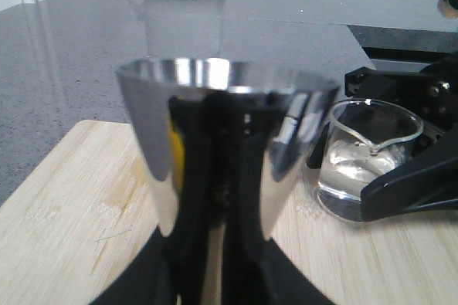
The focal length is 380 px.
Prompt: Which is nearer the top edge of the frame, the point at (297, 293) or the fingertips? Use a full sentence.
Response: The fingertips are nearer the top of the frame than the point at (297, 293).

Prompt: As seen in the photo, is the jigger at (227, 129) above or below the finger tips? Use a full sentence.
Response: In the photo, the jigger at (227, 129) is above the finger tips.

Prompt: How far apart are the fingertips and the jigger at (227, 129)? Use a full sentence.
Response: The separation between the fingertips and the jigger at (227, 129) measures 6.5 cm.

